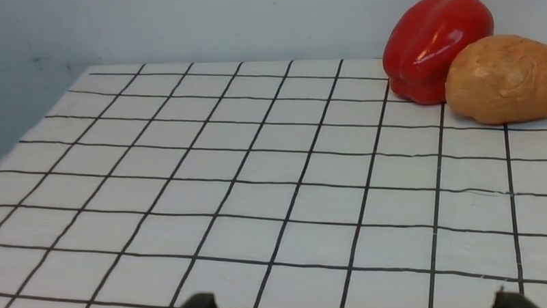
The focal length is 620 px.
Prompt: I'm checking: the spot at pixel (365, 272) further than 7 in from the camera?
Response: yes

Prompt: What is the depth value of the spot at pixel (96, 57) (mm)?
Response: about 635 mm

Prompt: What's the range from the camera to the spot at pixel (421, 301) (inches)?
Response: about 12.5 in

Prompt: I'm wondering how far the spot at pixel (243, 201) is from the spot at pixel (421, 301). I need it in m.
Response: about 0.143 m

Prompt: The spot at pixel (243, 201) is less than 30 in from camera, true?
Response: yes

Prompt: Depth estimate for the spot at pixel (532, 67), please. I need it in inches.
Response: about 16.1 in

